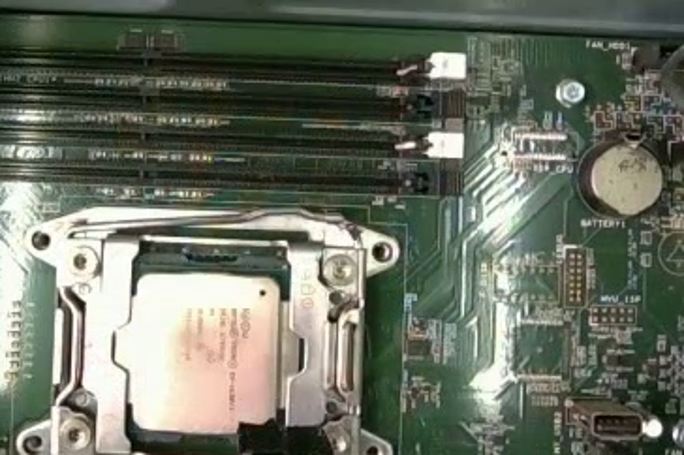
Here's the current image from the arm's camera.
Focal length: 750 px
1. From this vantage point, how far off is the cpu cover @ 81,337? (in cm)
20.0
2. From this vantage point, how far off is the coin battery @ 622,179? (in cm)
20.2
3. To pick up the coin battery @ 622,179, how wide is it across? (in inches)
0.9
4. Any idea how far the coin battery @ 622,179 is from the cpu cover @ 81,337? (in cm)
15.3
